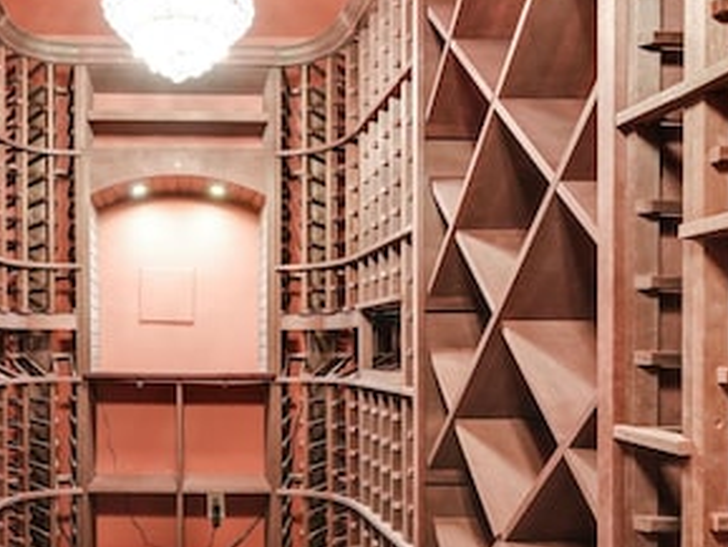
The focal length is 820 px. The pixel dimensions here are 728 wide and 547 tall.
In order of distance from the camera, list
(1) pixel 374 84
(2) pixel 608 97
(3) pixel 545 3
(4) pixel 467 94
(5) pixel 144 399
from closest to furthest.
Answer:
1. (2) pixel 608 97
2. (3) pixel 545 3
3. (4) pixel 467 94
4. (1) pixel 374 84
5. (5) pixel 144 399

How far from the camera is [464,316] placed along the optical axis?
2.76m

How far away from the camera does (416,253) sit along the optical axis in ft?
8.98

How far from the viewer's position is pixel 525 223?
2641 mm

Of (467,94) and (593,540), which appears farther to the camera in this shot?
(467,94)

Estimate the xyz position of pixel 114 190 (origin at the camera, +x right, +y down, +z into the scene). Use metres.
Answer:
(-1.26, -0.42, 4.02)

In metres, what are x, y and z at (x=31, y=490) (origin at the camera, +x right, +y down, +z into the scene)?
(-1.55, 1.01, 3.56)

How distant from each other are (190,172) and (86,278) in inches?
28.6

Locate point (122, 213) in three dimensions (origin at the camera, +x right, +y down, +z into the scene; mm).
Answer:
(-1294, -329, 4265)

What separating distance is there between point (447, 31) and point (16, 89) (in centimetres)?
213

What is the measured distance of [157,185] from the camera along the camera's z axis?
13.8 ft

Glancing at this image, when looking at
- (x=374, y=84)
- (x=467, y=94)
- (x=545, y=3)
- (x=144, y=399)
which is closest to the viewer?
(x=545, y=3)

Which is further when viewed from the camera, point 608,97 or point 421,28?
point 421,28

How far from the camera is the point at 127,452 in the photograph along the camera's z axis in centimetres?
416

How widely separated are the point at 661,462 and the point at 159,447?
10.5 feet

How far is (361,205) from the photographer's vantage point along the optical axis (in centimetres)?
360

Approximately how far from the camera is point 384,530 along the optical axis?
10.0 ft

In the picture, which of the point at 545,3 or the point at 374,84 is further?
the point at 374,84

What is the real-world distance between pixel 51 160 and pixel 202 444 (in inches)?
65.6

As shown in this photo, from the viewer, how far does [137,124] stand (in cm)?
405

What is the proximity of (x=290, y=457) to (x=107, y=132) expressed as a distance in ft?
6.25

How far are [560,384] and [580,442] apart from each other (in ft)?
0.50

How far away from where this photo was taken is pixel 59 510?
12.3 feet
